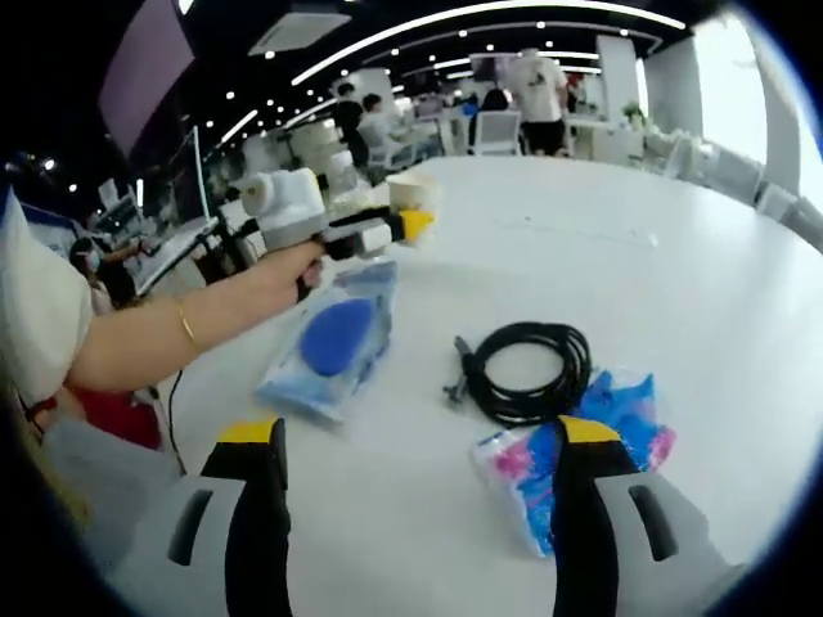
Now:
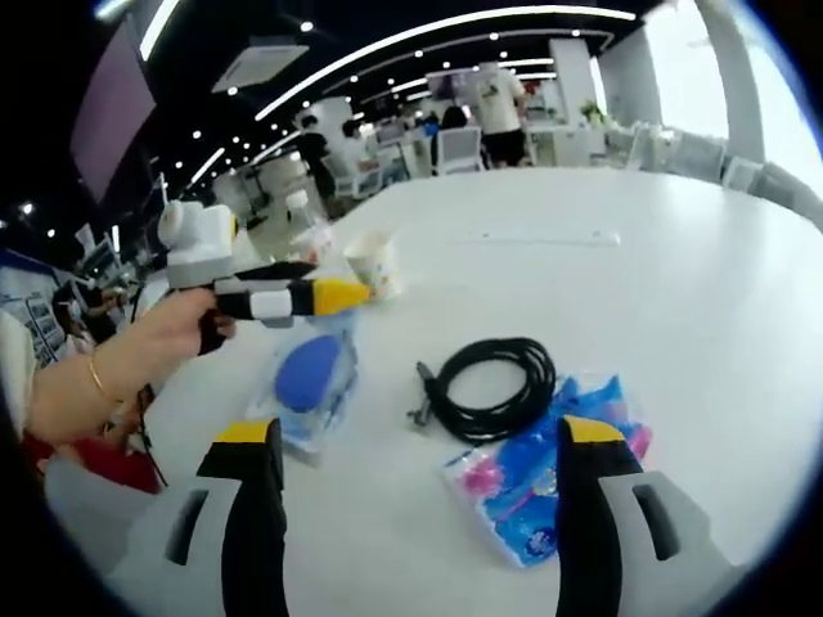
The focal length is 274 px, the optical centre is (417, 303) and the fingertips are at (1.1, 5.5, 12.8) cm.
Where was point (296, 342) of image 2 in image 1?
[326, 303]
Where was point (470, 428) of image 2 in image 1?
[504, 409]
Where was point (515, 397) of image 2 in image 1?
[551, 384]
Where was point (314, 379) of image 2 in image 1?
[343, 343]
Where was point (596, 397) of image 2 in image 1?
[629, 394]
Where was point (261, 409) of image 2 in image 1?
[283, 369]
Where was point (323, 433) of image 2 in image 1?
[349, 401]
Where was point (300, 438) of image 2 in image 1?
[324, 404]
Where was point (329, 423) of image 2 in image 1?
[357, 391]
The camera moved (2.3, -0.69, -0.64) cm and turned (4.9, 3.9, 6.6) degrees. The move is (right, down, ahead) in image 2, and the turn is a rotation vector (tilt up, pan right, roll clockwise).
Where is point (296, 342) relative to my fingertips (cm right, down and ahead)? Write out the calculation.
Match in image 1: (326, 303)
Lens distortion: too large to triangulate
Estimated depth ≈ 33.5 cm
Right of the camera ≈ -16.0 cm
Down from the camera ≈ 5.2 cm
Offset = (right, down, depth) − fingertips = (-16.0, 5.2, 33.5) − (1.1, 5.5, 12.8) = (-17.1, -0.3, 20.7) cm
Would closing now pinch that exact spot? no
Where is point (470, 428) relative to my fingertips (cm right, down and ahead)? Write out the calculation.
Match in image 1: (504, 409)
Lens distortion: too large to triangulate
Estimated depth ≈ 19.2 cm
Right of the camera ≈ 4.1 cm
Down from the camera ≈ 9.7 cm
Offset = (right, down, depth) − fingertips = (4.1, 9.7, 19.2) − (1.1, 5.5, 12.8) = (3.0, 4.2, 6.4) cm
Would closing now pinch that exact spot? no
